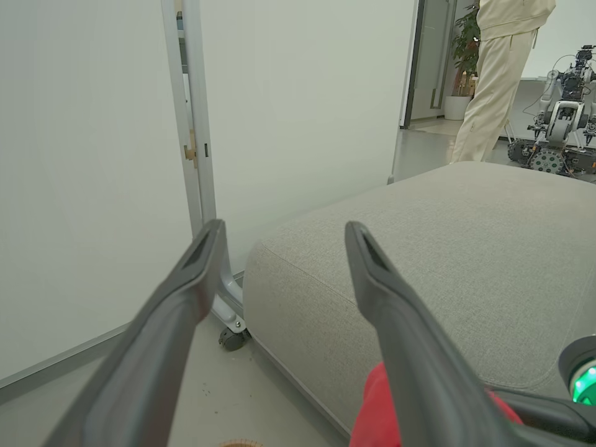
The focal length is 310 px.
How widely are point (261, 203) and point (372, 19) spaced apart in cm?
76.5

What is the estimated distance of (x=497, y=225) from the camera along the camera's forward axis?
0.644 meters

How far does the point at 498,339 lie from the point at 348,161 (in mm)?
893

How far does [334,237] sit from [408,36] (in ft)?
3.525

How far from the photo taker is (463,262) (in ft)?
1.704

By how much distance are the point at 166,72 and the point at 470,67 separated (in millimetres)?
4576

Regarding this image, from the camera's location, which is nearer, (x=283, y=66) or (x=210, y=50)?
(x=210, y=50)

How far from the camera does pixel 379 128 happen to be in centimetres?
127.7

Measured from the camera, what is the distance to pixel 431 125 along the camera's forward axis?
168.78 inches

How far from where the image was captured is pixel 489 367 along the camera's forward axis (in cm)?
36.8

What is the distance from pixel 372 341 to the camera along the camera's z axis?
437mm

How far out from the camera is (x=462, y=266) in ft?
1.664

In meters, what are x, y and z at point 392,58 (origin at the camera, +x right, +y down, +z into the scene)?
(0.376, -0.659, 1.202)

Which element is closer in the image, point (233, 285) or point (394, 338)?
point (394, 338)

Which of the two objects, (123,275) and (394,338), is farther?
(123,275)

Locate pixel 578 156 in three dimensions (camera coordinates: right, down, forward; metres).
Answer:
(1.869, -0.445, 2.063)

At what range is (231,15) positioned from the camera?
0.692 m
